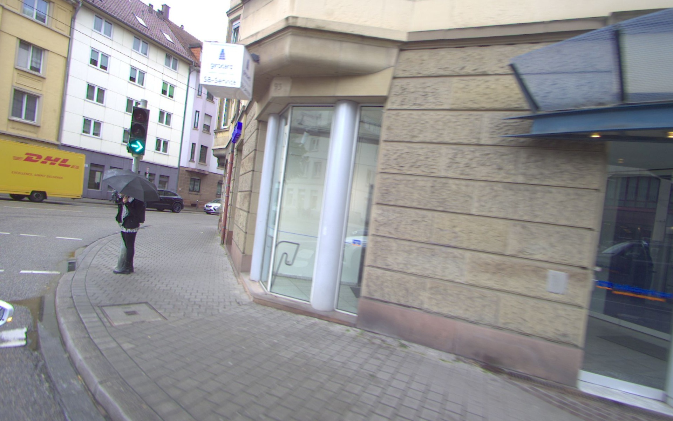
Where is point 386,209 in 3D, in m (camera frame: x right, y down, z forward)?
(0.61, -0.12, 4.33)

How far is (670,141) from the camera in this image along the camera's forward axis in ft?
10.3

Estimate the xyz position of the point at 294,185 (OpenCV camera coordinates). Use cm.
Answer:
(-88, -66, 694)

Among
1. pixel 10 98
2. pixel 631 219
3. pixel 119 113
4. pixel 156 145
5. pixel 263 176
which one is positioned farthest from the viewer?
pixel 156 145

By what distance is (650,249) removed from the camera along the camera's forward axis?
6488 mm

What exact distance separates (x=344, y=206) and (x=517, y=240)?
7.06 feet

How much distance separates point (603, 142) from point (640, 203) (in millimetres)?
4585

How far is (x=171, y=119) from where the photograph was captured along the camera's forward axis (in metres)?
33.9

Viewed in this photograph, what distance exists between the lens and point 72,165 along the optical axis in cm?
1932

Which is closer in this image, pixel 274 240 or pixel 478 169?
pixel 478 169

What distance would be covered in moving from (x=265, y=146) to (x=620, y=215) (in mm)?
7238

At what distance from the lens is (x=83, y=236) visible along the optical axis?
979 centimetres

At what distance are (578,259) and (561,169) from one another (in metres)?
0.90

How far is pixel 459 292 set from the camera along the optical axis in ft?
13.0

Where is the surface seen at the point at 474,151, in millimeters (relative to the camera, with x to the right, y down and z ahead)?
(1546, -753, 3930)

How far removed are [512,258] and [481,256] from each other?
32 cm

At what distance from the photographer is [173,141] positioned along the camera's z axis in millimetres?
34411

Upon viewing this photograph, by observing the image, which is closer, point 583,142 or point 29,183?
point 583,142

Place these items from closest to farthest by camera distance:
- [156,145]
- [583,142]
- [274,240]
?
[583,142], [274,240], [156,145]

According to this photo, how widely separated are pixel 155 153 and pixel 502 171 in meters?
35.2

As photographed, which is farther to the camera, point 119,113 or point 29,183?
point 119,113

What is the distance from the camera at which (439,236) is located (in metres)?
4.07

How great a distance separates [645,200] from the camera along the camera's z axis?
6636 mm
